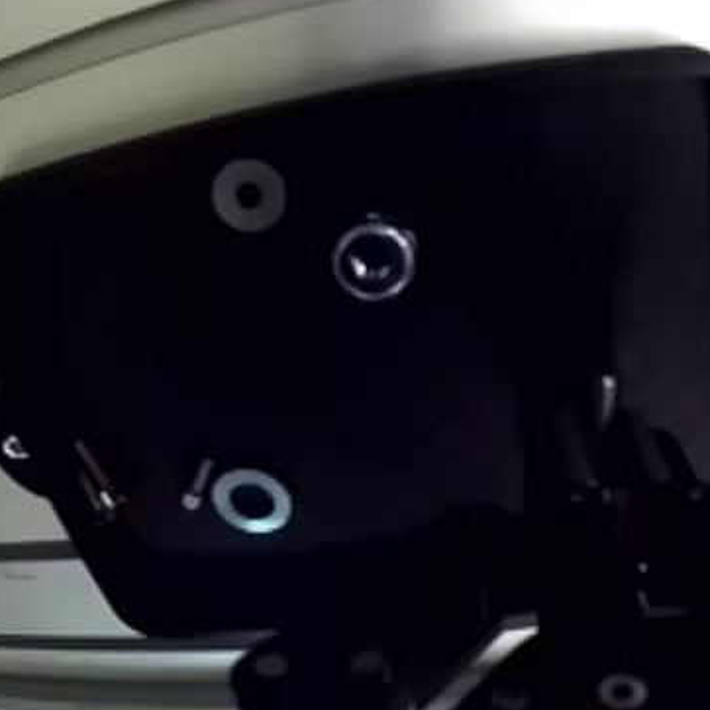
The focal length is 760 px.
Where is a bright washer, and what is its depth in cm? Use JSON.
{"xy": [250, 505], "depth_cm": 20.7}
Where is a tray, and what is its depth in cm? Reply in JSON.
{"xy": [481, 228], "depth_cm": 16.8}
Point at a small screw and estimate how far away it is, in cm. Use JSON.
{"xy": [95, 481], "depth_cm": 19.8}
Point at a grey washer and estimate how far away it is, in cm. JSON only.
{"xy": [246, 187], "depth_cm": 16.3}
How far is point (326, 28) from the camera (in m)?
0.151
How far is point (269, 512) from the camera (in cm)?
20.8
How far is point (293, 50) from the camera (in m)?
0.153
